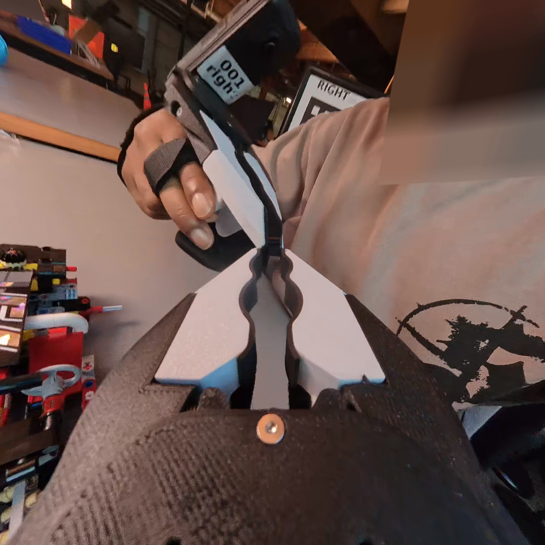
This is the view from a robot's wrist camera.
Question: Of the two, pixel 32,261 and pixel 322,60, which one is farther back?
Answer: Pixel 322,60

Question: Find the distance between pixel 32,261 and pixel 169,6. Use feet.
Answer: 21.0 ft

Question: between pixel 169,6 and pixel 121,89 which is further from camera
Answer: Pixel 169,6

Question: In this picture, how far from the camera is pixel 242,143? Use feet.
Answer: 0.6 ft

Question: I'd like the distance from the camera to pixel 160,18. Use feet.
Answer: 14.0 ft

